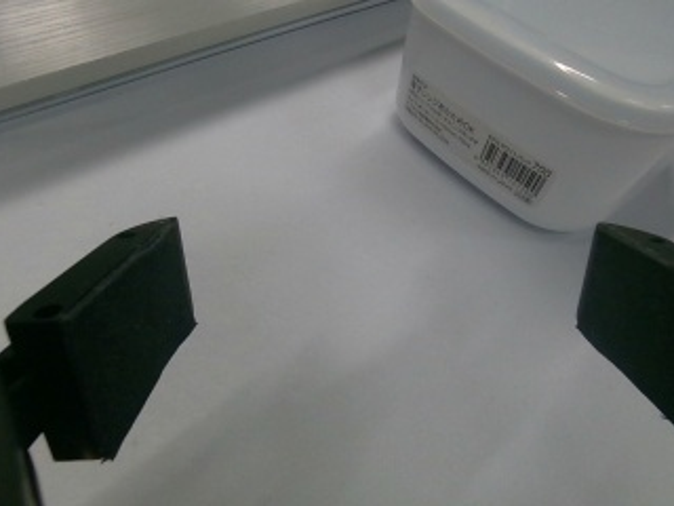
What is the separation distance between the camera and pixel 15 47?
0.643 ft

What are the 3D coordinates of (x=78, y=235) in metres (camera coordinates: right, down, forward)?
(-0.088, -0.006, 0.159)

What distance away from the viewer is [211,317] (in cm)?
14.4

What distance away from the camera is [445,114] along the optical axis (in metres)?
0.177

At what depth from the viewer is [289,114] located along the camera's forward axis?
209 mm

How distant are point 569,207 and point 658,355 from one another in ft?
0.322

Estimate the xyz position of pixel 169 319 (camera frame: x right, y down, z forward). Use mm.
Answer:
(-33, 13, 91)

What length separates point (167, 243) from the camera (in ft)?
0.295

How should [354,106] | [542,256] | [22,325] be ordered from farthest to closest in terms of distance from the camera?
[354,106]
[542,256]
[22,325]

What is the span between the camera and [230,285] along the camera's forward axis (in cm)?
15.1

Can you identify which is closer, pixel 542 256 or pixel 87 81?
pixel 542 256

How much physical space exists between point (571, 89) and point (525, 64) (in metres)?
0.016

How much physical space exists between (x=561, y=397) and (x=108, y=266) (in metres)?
0.129

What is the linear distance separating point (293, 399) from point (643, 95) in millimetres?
132

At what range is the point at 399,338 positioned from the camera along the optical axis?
0.145m

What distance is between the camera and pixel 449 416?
0.429 feet

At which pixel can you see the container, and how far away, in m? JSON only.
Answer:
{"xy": [582, 95], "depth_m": 0.131}

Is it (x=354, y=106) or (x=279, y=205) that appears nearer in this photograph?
(x=279, y=205)
